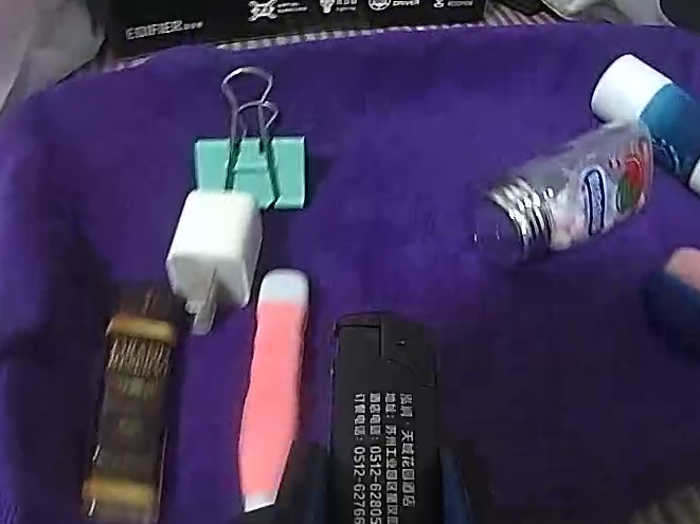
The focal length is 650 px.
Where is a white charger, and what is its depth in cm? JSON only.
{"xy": [213, 248], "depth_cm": 20.0}
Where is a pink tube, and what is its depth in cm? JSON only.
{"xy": [273, 380], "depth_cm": 19.1}
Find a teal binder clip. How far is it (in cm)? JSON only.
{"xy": [252, 168], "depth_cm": 23.6}
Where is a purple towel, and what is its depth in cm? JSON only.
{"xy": [446, 237], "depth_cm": 24.4}
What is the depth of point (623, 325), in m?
0.226
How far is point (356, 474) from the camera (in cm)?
11.6
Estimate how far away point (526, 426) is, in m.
0.200
